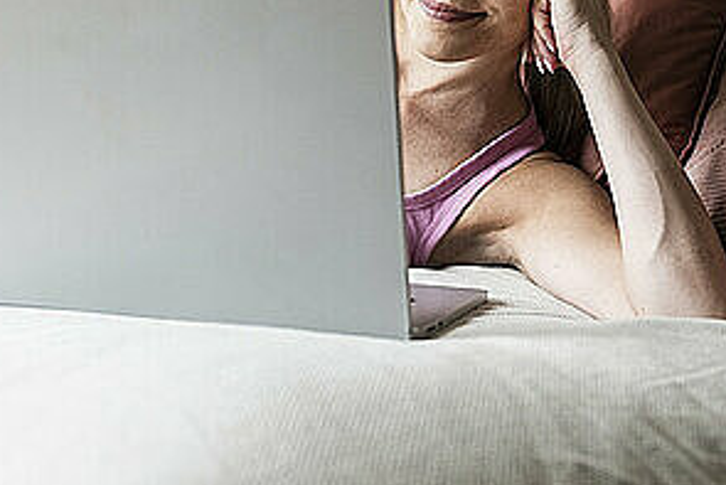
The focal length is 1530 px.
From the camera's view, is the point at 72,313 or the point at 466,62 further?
the point at 466,62

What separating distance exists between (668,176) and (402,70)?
1.00ft

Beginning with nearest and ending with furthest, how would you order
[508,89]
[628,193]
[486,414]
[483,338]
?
[486,414]
[483,338]
[628,193]
[508,89]

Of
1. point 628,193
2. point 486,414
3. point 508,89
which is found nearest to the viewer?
point 486,414

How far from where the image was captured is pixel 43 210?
3.25 ft

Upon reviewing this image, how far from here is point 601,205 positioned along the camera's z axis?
1293mm

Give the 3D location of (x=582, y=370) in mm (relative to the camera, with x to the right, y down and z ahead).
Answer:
(124, 72, 878)

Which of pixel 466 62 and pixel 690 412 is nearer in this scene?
pixel 690 412

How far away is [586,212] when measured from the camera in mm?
1281

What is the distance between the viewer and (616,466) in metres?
0.80

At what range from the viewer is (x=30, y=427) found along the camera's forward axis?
2.58 feet

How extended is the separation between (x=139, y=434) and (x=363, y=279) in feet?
0.73

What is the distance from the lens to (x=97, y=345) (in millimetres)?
888

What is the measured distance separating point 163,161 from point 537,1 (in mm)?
451

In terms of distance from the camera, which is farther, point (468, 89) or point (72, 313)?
point (468, 89)

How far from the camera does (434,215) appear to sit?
1.38m

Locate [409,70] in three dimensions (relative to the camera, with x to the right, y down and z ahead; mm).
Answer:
(42, -155, 1370)

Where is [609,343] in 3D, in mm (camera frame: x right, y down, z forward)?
(150, 61, 946)

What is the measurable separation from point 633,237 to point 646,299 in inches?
1.9

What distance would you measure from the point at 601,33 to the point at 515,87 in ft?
0.58

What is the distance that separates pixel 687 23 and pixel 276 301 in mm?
617

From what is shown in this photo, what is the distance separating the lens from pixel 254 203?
927mm

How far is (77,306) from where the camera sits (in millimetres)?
1028
